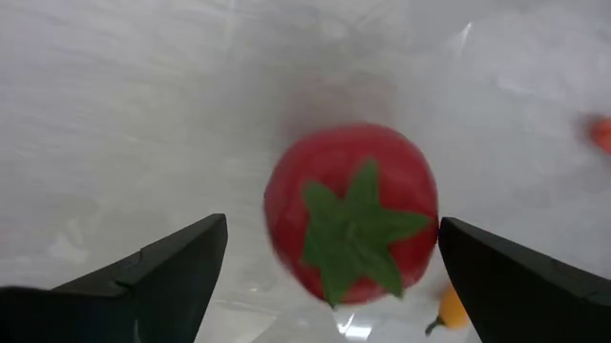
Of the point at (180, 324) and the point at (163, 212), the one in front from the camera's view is the point at (180, 324).
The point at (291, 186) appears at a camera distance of 0.11m.
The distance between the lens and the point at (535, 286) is 0.07m.
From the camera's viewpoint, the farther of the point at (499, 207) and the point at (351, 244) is the point at (499, 207).
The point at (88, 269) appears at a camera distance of 0.17m.
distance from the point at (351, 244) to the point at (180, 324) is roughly 0.05m
